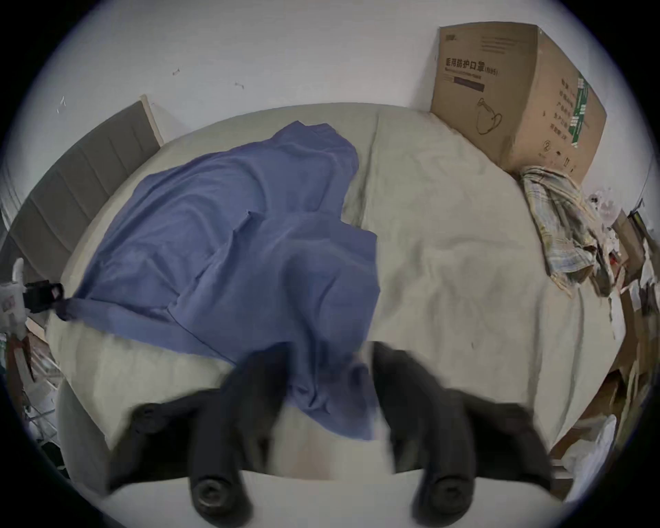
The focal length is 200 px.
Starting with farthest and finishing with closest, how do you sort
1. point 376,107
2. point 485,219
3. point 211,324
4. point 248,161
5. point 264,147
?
1. point 376,107
2. point 264,147
3. point 248,161
4. point 485,219
5. point 211,324

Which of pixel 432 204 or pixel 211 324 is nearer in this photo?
pixel 211 324

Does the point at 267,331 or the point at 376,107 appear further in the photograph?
the point at 376,107

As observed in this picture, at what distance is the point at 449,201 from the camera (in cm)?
25.6

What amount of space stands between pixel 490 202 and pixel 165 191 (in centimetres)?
63.8

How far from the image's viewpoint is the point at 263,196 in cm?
25.2

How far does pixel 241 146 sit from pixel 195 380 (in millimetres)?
461

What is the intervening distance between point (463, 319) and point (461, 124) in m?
0.762

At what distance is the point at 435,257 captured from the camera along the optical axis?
0.198 metres

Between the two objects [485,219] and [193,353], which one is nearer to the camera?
[193,353]

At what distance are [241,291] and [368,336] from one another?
14.0cm

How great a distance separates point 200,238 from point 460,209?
37.0 cm

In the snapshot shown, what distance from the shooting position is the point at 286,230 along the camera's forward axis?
23.1 cm

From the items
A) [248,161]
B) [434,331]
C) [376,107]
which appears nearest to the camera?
[434,331]

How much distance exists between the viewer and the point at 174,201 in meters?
0.274

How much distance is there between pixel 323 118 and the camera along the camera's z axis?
0.511 m

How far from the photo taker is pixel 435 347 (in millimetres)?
147

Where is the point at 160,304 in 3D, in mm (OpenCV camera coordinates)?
(-219, 52, 187)

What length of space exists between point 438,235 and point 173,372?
0.330 metres

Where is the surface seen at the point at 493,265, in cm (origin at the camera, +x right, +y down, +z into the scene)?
(20.6, 0.2, 19.0)

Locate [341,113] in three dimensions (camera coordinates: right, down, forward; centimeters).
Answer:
(4.1, -52.2, 54.5)

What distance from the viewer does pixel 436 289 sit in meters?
0.177

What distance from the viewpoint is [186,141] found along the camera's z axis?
581 millimetres
